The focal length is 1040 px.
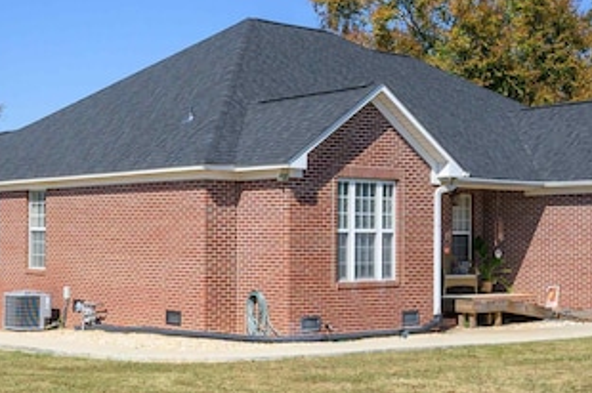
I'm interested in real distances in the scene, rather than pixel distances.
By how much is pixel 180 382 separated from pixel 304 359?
313 centimetres

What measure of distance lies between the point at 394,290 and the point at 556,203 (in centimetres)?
641

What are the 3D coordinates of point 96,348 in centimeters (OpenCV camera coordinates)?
(-349, 266, 1799)

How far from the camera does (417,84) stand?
92.2 ft

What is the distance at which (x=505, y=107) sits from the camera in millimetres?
29786

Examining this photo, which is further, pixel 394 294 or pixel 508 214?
pixel 508 214

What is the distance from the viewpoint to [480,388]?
13193 mm

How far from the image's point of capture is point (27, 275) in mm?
25604

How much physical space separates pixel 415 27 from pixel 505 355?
29.2 meters

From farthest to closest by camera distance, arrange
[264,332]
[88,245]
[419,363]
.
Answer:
[88,245] > [264,332] > [419,363]

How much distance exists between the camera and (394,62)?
29.3 m

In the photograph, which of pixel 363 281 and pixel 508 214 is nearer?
pixel 363 281

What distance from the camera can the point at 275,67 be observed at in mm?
24821

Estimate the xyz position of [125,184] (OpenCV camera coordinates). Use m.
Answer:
(-3.63, -0.26, 21.98)

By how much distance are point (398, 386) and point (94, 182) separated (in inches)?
450

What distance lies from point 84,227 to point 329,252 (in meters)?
6.58

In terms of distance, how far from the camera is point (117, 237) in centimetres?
2217

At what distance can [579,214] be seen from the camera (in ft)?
80.5

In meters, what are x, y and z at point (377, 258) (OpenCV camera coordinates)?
(1.60, 1.23, 20.41)

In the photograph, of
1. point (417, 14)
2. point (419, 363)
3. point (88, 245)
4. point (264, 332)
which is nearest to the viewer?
point (419, 363)

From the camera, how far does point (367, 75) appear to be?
2695cm

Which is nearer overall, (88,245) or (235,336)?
(235,336)

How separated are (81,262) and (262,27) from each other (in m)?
7.78
